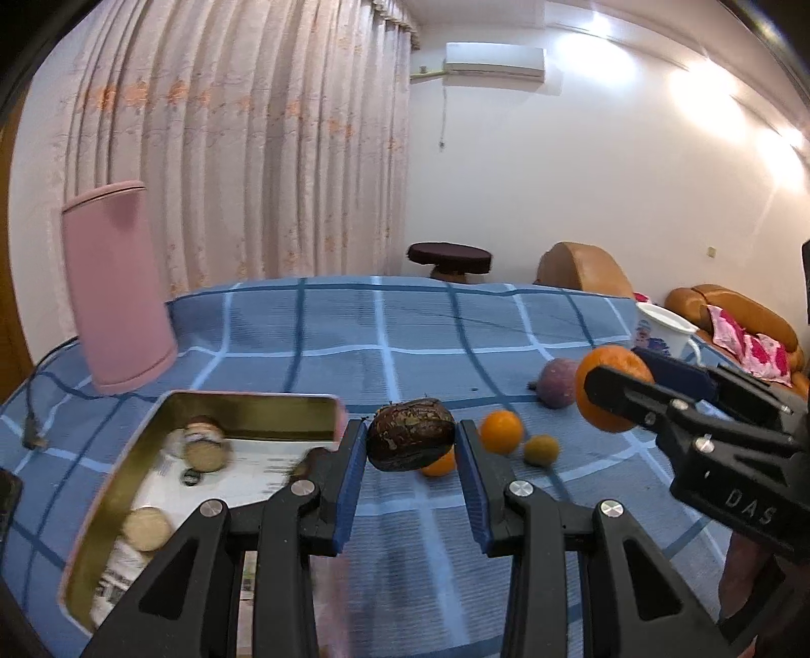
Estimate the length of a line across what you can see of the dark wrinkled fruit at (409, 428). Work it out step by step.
Physical size ≈ 2.8 cm
Edges: (405, 402), (416, 470)
Apparent size = sqrt((416 - 405)^2 + (470 - 402)^2) = 69 px
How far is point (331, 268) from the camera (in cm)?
175.1
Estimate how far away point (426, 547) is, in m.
0.16
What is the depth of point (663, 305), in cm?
207.2
